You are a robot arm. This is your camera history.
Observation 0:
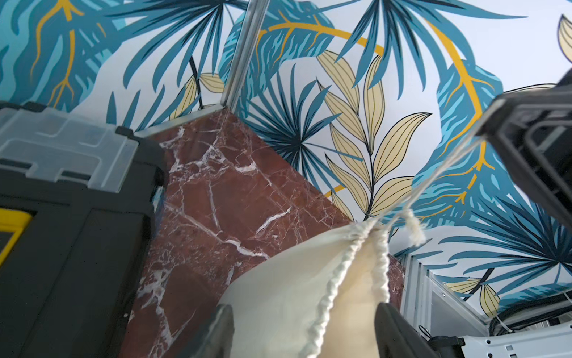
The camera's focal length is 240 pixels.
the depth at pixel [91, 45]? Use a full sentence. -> In this image, the depth of pixel [91, 45] is roughly 411 mm.
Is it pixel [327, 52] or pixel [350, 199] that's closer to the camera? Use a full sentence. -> Between pixel [327, 52] and pixel [350, 199], the one more in the foreground is pixel [327, 52].
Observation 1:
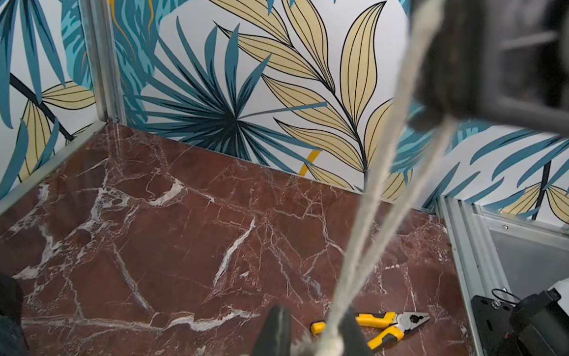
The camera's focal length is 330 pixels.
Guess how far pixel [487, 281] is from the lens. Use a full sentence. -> The distance from the camera to pixel [487, 281] is 572 mm.
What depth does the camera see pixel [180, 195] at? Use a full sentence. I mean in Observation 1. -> Pixel [180, 195] sits 594 mm from the camera.
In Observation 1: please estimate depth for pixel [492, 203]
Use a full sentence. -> In camera coordinates, pixel [492, 203] has a depth of 694 mm.
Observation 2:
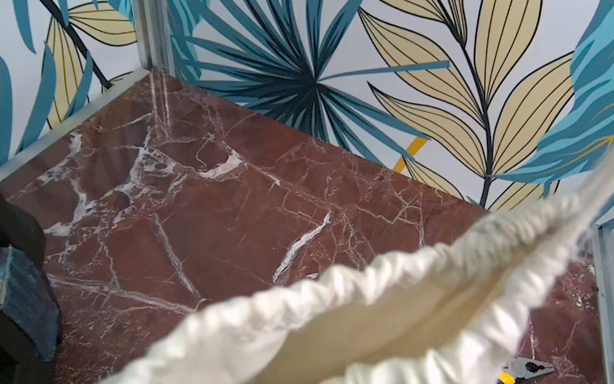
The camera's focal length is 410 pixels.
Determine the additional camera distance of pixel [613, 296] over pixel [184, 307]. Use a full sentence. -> The distance from the camera to pixel [613, 296] exceeds that to pixel [184, 307] by 95 mm.
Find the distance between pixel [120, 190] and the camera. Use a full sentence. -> The range from the camera to pixel [120, 190] is 500 mm.
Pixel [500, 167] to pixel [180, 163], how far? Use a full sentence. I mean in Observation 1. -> The direct distance between pixel [500, 167] and pixel [180, 163] works out to 632 mm.
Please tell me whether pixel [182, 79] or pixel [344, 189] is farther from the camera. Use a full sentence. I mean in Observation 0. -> Of pixel [182, 79] and pixel [344, 189], the one with the larger depth is pixel [344, 189].
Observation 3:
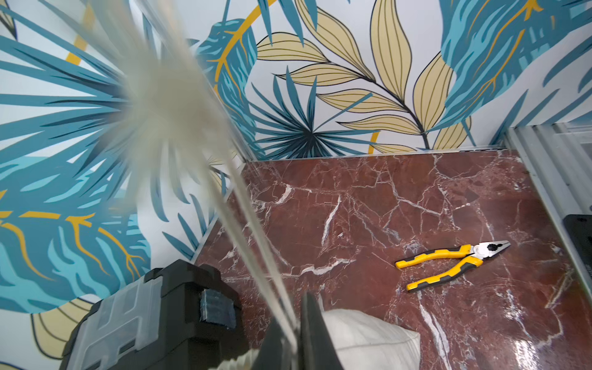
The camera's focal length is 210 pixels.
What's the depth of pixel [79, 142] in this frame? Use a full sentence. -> From the viewpoint of this photo, pixel [79, 142] is 370 mm away.
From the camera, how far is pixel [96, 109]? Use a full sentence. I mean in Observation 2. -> The z-distance from the camera to pixel [96, 109] is 617 mm.
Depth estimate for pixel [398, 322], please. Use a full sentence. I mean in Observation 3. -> The camera is separated from pixel [398, 322] by 333 mm.
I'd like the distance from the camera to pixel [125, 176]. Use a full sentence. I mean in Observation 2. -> Pixel [125, 176] is at a depth of 515 mm.
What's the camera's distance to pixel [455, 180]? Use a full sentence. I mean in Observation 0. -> The scene depth at pixel [455, 180] is 576 mm.
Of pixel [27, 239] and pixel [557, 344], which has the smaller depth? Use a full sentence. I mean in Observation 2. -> Measured from the camera, the closer of pixel [27, 239] and pixel [557, 344] is pixel [27, 239].
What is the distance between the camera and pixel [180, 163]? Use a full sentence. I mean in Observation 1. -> Looking through the camera, pixel [180, 163] is about 649 mm away.
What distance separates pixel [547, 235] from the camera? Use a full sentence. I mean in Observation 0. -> The range from the camera to pixel [547, 235] is 525 mm.
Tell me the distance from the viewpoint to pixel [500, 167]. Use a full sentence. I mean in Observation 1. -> Along the camera's viewing axis, pixel [500, 167] is 635 mm out.
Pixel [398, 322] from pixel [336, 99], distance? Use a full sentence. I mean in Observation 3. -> A string stretched from pixel [398, 322] to pixel [336, 99] would measure 459 mm.
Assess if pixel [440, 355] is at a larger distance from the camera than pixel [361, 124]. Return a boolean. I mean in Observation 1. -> False
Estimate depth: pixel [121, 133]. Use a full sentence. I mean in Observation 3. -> The distance from the camera to pixel [121, 133] comes out to 427 mm.
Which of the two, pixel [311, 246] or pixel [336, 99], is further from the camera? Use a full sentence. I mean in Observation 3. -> From the camera's viewpoint, the farther of pixel [311, 246] and pixel [336, 99] is pixel [336, 99].
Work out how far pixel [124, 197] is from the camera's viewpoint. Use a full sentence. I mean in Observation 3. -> Pixel [124, 197] sits 432 mm from the camera.
